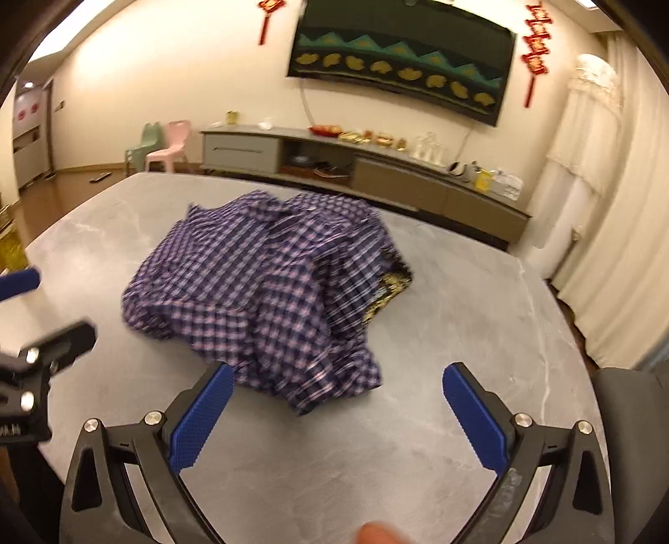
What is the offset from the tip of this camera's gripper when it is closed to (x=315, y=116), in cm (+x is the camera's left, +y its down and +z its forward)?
(12.6, -118.2, 131.8)

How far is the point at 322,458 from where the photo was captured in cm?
17.8

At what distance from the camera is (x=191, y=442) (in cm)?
6.5

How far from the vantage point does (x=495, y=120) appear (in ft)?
3.75

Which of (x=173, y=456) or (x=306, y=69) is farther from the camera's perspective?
(x=306, y=69)

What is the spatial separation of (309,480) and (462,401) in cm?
14.2

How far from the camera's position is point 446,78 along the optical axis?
3.493 ft

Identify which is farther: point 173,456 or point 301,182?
point 301,182

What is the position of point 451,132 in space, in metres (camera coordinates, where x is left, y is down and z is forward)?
(-0.761, -1.017, 1.336)

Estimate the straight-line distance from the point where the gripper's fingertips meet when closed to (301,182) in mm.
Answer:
1466

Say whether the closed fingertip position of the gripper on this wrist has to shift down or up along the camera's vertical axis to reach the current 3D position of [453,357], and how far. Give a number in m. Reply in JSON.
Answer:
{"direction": "down", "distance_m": 0.055}

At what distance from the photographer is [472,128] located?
1278 millimetres

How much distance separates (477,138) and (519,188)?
1.576 ft

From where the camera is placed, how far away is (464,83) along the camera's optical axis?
41.35 inches

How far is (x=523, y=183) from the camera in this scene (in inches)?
54.40

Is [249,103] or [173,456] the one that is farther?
[249,103]

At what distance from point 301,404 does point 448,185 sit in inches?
57.50

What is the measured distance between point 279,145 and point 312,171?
0.895ft

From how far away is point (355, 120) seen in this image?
4.686 feet

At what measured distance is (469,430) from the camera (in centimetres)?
8.1

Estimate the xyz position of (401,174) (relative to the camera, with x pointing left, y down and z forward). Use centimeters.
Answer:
(-37.3, -63.7, 130.7)

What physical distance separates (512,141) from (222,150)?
1.93 m

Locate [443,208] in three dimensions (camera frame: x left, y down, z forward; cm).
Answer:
(-63.2, -47.0, 136.9)

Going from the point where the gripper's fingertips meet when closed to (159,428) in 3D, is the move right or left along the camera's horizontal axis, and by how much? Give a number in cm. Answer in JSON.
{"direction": "left", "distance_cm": 5.4}

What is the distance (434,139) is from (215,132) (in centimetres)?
141.1
